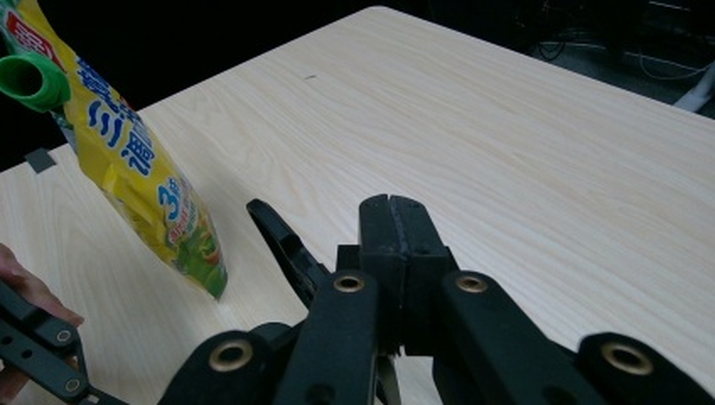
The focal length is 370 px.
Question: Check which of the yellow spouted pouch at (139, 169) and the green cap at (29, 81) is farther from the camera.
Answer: The yellow spouted pouch is farther.

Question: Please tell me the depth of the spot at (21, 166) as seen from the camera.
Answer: The spot at (21, 166) sits about 41.2 cm away.

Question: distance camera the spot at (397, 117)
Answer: Depth: 40.5 cm.

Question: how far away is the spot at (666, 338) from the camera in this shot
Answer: Depth: 23.1 cm.

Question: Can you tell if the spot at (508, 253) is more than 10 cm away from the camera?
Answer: Yes.

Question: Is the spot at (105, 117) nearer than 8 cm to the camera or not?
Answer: No.

